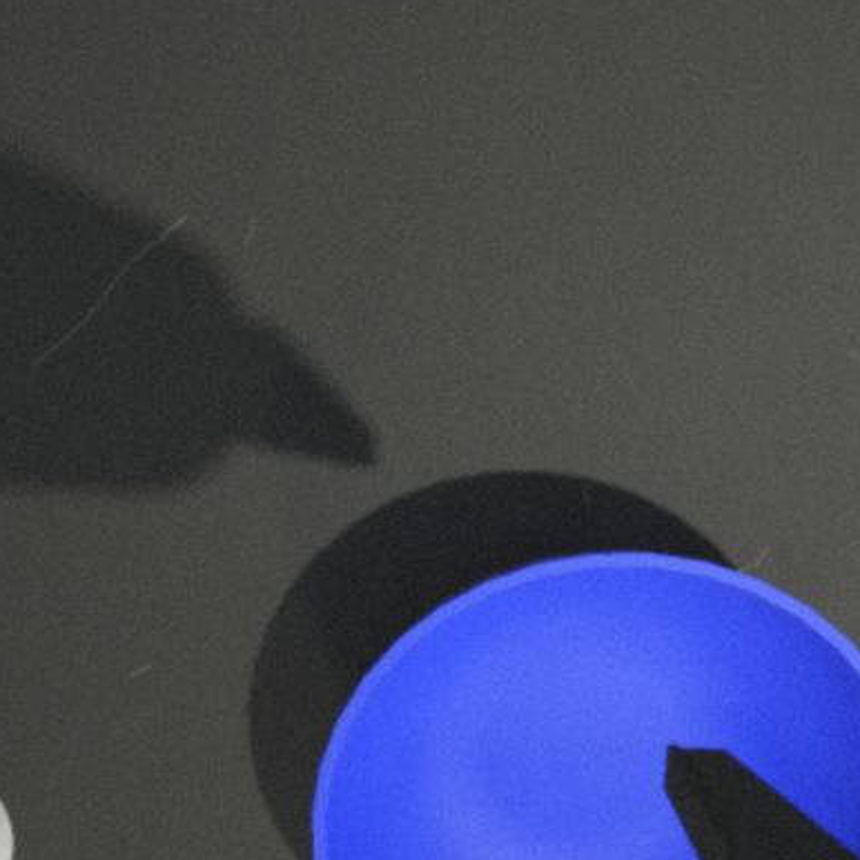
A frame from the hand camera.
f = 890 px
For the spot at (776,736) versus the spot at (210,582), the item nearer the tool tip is the spot at (210,582).
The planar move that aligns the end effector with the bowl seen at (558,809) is 6 centimetres right and 8 centimetres down.
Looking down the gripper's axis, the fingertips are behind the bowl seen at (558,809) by 11 centimetres.
